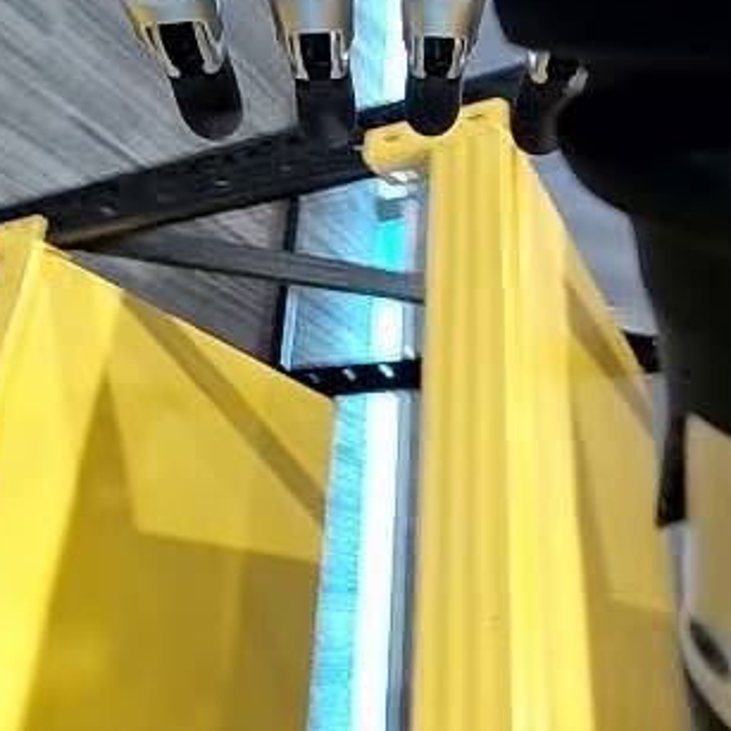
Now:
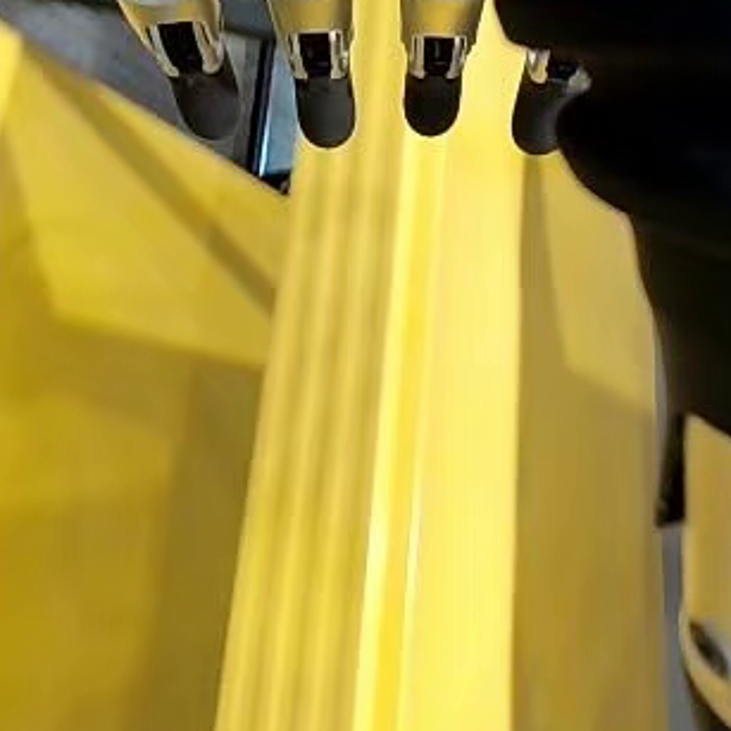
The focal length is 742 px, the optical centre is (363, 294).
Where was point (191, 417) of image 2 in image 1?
[244, 614]
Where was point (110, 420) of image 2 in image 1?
[179, 625]
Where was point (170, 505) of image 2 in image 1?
[226, 705]
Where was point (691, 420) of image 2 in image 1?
on the gripper
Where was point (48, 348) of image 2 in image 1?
[133, 563]
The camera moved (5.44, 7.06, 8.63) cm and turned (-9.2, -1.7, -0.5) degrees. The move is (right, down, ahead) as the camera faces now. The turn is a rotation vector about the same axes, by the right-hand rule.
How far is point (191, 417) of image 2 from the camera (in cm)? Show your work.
Same point in image 1: (244, 614)
Lens distortion: small
With the camera's turn undone = (244, 614) rotated by (9.2, 1.7, 0.5) degrees = (270, 479)
Shift in x = 270 - 191 = 79 px
Pixels from centre = 270 - 363 = -93 px
Depth = (focal length × move right - pixels from centre × move ahead) / shift = (742 × 5.44 - (-93) × 8.63) / 79 = (4036.48 - (-802.59)) / 79 = 4839.07 / 79 = 61.3 cm
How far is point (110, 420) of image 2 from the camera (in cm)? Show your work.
Same point in image 1: (179, 625)
Lens distortion: small
With the camera's turn undone = (179, 625) rotated by (9.2, 1.7, 0.5) degrees = (209, 488)
Shift in x = 209 - 110 = 99 px
Pixels from centre = 209 - 363 = -154 px
Depth = (focal length × move right - pixels from centre × move ahead) / shift = (742 × 5.44 - (-154) × 8.63) / 99 = (4036.48 - (-1329.02)) / 99 = 5365.5 / 99 = 54.2 cm
